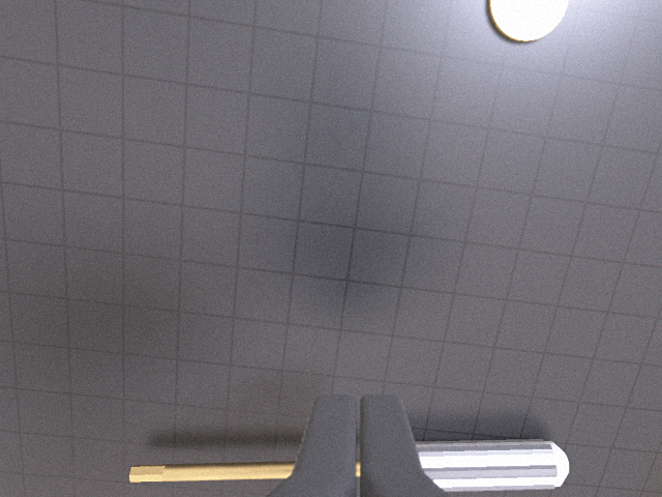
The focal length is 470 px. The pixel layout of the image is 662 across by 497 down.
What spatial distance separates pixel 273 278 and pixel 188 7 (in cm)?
6.9

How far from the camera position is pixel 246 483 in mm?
152

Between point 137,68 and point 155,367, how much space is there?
8.1cm

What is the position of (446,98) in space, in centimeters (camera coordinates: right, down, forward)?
(2.9, -3.7, 11.7)

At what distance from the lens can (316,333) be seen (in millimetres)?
136

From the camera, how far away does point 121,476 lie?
152 millimetres

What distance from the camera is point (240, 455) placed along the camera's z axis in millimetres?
149

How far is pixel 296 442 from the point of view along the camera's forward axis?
14.7 cm

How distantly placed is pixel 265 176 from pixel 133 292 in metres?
0.049

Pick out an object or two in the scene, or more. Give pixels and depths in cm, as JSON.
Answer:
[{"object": "screwdriver", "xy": [435, 458], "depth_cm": 13.6}]

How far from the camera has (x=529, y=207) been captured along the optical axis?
12.4 centimetres

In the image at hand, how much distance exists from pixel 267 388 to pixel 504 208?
0.086 metres

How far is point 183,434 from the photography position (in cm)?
14.7

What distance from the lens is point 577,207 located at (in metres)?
0.123

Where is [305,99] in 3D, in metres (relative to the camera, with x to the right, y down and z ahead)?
(-0.006, -0.037, 0.118)
